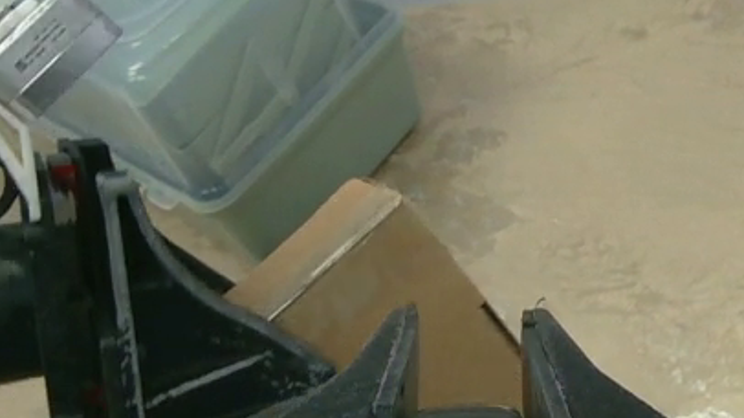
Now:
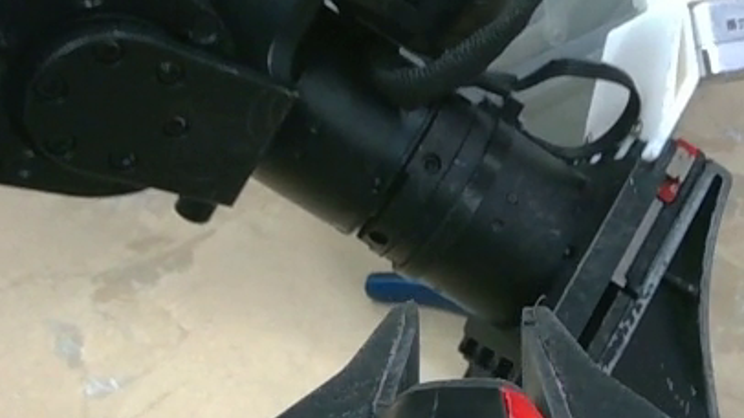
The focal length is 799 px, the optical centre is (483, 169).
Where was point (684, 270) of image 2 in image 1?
moved
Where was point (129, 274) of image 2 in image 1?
hidden
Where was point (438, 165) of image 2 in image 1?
moved
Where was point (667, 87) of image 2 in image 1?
moved
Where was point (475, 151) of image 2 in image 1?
moved
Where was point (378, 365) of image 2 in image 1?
on the gripper
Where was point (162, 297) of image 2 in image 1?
hidden
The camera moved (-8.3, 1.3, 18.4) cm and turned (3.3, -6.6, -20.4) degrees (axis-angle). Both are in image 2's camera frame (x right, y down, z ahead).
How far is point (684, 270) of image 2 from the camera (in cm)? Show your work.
Same point in image 1: it moved, so can't triangulate
Estimated depth ≈ 25.4 cm
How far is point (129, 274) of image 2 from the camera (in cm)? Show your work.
Same point in image 1: hidden, so can't triangulate
Estimated depth ≈ 45.2 cm
